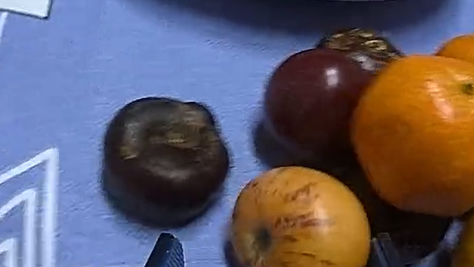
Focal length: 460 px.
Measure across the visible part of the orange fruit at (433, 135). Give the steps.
Actual span ≈ 4.3 cm
Endpoints: (422, 213), (446, 57)
Span in pixels = √((446 − 422)² + (213 − 57)²) = 158 px
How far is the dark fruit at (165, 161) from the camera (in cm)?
14.0
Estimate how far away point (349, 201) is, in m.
0.116
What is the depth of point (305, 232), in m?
0.109
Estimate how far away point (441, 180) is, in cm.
10.9
